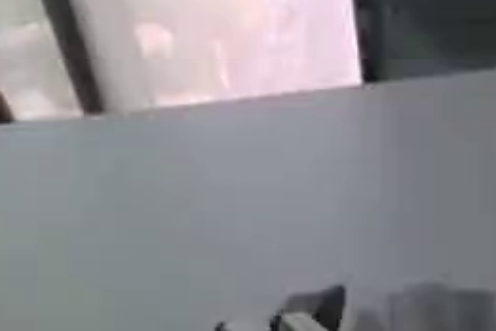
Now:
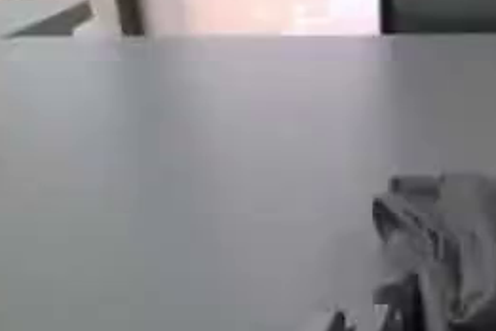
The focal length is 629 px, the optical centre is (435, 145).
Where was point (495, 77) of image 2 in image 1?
out of view
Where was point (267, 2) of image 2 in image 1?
out of view
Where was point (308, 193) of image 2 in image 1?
out of view
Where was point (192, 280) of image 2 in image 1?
out of view
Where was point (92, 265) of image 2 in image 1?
out of view
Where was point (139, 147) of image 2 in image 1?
out of view
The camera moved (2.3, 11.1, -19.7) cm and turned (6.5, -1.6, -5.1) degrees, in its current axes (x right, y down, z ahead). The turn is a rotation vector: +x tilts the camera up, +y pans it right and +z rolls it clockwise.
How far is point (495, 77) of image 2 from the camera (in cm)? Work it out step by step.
Match in image 1: out of view, so can't triangulate
Estimated depth ≈ 48.9 cm
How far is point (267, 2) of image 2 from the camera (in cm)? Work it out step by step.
Match in image 1: out of view, so can't triangulate
Estimated depth ≈ 169.6 cm
